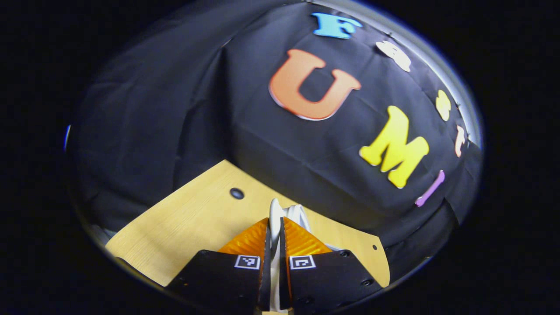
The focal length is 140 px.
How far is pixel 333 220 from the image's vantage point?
601 mm

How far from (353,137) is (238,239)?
51.7 centimetres

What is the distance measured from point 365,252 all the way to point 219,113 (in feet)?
3.25

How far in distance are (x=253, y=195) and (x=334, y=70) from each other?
608 mm

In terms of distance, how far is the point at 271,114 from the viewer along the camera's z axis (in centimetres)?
48.5

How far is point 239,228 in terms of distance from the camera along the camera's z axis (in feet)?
1.04

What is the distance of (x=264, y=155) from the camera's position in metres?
0.54

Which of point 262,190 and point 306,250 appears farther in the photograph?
point 262,190

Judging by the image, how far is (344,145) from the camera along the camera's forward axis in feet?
1.58

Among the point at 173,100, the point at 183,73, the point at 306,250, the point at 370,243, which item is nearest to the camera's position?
the point at 306,250

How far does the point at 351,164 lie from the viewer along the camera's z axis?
0.50 meters

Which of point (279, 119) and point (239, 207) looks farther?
point (279, 119)

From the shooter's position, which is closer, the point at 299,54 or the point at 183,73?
the point at 183,73

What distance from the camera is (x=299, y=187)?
1.861ft

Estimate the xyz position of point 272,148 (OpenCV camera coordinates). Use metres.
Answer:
(-0.025, -0.048, 0.526)

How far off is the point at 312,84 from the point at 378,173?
19.14 inches

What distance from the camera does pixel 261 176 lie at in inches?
22.62

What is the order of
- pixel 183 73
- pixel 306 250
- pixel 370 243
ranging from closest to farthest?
pixel 306 250, pixel 183 73, pixel 370 243

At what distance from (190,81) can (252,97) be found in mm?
262

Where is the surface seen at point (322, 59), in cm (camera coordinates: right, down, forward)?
(16.4, -43.7, 38.6)

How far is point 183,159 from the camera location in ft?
1.86

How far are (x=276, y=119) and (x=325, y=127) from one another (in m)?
0.18

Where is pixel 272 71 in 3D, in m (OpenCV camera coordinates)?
(-0.027, -0.378, 0.428)
